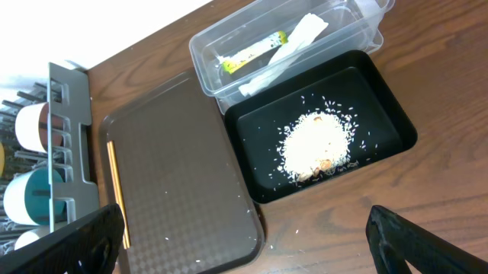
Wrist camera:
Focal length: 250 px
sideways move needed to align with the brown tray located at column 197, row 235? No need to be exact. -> 3 in to the left
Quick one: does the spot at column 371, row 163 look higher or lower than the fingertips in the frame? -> Higher
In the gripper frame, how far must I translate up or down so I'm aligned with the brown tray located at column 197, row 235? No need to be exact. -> 11 in down
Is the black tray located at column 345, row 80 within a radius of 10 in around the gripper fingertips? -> No
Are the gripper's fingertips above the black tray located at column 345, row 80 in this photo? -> No
